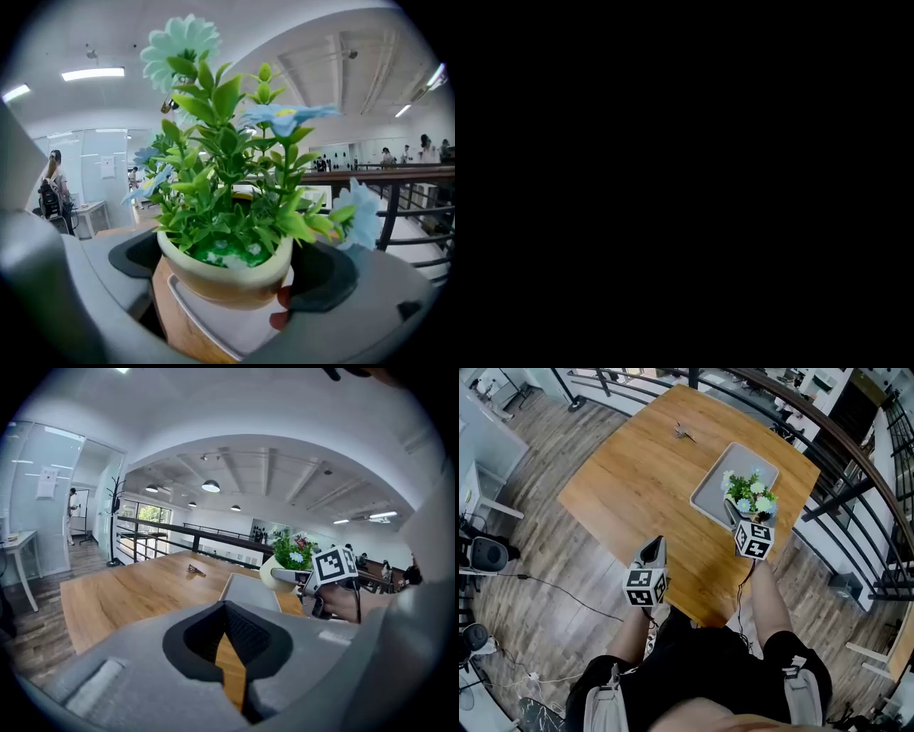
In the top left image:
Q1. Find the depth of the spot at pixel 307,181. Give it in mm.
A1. Estimated at 595 mm.

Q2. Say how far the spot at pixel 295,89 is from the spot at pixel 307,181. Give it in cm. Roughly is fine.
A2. About 425 cm.

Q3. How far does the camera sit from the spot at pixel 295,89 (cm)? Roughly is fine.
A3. I'd estimate 270 cm.

